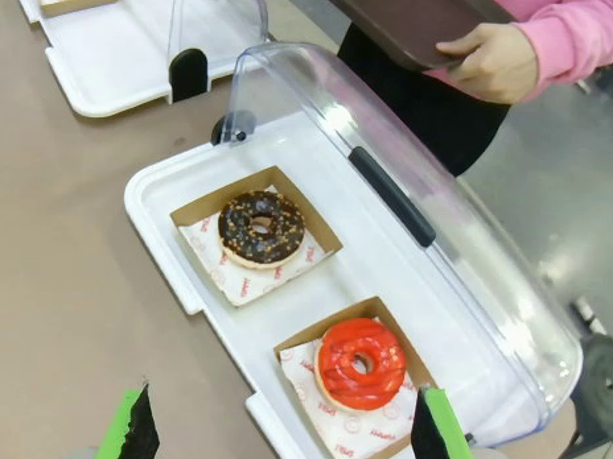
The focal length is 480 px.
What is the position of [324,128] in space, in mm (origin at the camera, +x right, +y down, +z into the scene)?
(15, -84, 391)

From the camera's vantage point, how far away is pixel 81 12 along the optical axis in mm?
686

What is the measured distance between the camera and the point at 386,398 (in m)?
0.434

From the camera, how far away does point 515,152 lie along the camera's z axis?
2161 millimetres

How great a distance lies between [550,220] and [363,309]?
1.819m

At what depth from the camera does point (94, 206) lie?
1.674 ft

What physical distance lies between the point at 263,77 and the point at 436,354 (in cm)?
34.7

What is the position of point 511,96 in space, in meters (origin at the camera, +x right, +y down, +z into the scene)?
(0.227, -0.149, 0.484)

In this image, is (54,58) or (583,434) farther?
(583,434)

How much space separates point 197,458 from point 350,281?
0.250 meters

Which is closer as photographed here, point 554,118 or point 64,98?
point 64,98

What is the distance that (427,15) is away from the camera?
1.810ft

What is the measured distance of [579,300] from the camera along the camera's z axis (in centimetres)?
178.2

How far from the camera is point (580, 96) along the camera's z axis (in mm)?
2672

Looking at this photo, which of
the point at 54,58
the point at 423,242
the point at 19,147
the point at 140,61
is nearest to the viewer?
the point at 423,242

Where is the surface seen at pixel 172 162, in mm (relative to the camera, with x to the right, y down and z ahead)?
(-153, -78, 532)

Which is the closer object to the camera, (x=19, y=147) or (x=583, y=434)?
(x=19, y=147)

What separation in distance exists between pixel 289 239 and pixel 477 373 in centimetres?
26.2

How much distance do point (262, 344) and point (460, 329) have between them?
233 millimetres

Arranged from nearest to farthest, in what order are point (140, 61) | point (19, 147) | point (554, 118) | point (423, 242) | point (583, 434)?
point (423, 242) → point (19, 147) → point (140, 61) → point (583, 434) → point (554, 118)

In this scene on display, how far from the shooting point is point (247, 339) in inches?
18.25

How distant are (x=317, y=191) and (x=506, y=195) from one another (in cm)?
164.8

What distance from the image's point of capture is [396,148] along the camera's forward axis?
40.1 centimetres
